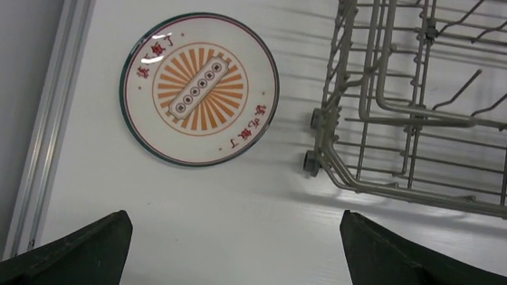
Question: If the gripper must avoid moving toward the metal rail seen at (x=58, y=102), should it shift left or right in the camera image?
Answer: Right.

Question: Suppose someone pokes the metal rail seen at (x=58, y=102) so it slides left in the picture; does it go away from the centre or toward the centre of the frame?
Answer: Away from the centre.

